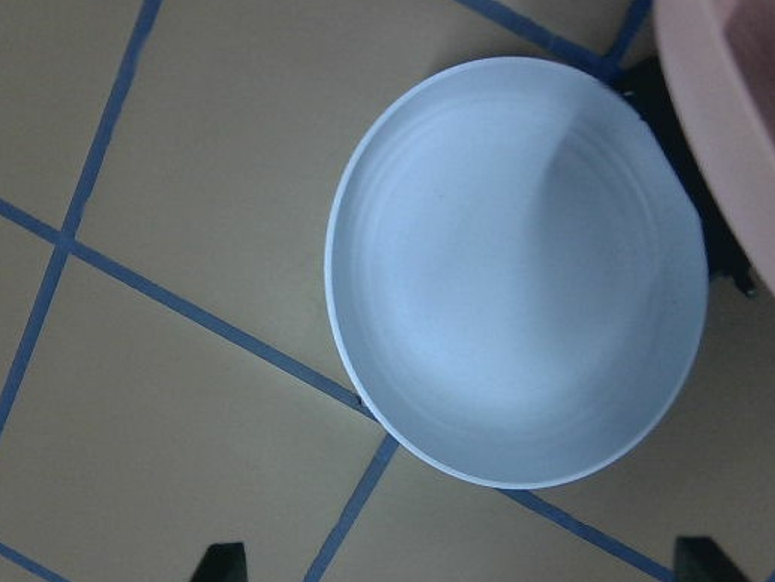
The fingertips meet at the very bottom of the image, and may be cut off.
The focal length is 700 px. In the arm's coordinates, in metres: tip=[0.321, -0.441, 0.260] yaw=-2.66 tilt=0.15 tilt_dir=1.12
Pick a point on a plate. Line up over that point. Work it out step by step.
Plate: pixel (514, 266)
Where the gripper would land: (476, 329)
Gap right in the picture ≈ 0.021 m
Gap up in the picture ≈ 0.033 m
Picture right, in the arm's axes = (cos(yaw), sin(yaw)) = (cos(-2.66), sin(-2.66)) = (-0.886, -0.463)
Picture up, in the arm's axes = (-sin(yaw), cos(yaw)) = (0.463, -0.886)
Move = gap right · picture right + gap up · picture up = 0.021 · (-0.886, -0.463) + 0.033 · (0.463, -0.886) = (-0.003, -0.039) m
Target = tip + move = (0.321, -0.441) + (-0.003, -0.039) = (0.318, -0.480) m
Distance to move = √((-0.003)² + (-0.039)²) = 0.039 m
Lined up already (within 0.02 m)? 0.039 ≥ 0.02, so no
